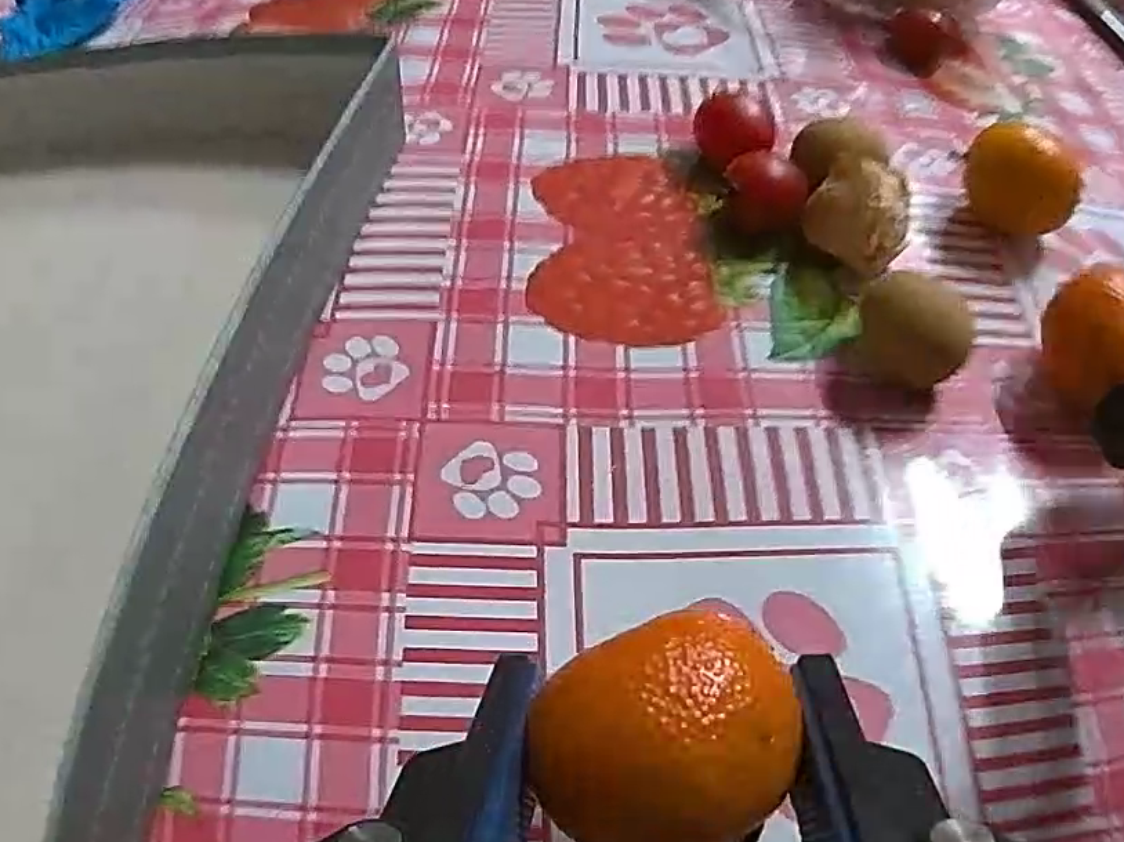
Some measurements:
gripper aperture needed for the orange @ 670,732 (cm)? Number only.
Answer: 3
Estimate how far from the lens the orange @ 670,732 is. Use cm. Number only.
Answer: 9
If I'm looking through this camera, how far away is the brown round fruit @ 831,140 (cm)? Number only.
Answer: 21
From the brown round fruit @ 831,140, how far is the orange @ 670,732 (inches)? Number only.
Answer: 7
